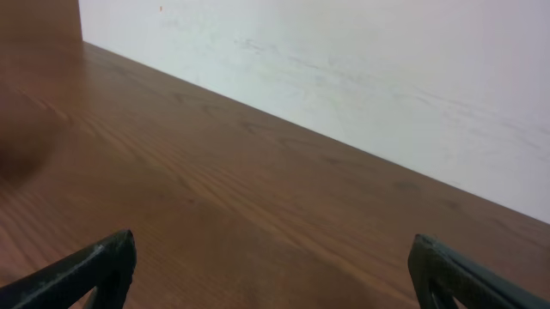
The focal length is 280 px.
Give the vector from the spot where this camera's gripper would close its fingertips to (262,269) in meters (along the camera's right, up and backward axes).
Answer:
(-0.010, -0.088, -0.199)

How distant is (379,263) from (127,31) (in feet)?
2.845

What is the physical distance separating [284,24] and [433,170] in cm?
42.4

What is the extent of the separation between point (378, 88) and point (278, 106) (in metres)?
0.225

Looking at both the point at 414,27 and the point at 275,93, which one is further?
the point at 275,93

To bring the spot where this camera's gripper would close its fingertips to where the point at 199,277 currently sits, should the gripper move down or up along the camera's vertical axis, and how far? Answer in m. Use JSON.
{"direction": "down", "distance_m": 0.087}

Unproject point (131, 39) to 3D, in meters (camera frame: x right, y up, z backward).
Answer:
(-0.410, 0.332, -0.802)

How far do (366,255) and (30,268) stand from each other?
345mm

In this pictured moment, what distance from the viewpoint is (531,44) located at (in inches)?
16.84

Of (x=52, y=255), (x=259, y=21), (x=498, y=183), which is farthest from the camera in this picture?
(x=259, y=21)

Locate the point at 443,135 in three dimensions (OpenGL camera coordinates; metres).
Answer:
(0.321, 0.034, -0.518)

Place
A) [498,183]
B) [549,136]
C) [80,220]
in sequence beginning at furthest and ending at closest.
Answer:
[498,183]
[549,136]
[80,220]

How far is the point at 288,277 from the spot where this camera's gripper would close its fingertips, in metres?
0.219

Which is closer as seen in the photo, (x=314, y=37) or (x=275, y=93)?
(x=314, y=37)

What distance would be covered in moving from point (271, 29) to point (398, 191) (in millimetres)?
419

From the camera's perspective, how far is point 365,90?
55.5 centimetres

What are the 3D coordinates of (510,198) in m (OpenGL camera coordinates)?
(0.435, -0.083, -0.504)

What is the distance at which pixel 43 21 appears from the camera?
812mm

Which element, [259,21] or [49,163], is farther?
[259,21]

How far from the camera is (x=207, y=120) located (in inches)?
22.68

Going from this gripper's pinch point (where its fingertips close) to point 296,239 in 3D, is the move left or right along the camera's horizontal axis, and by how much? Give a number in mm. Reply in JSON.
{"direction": "right", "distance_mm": 30}

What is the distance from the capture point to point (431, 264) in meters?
0.081

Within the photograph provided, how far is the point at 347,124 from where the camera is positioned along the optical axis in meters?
0.594

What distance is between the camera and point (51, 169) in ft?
1.176

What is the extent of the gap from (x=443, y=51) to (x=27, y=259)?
24.83 inches

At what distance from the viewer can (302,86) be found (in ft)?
2.005

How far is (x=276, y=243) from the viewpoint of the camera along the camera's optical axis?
329 mm
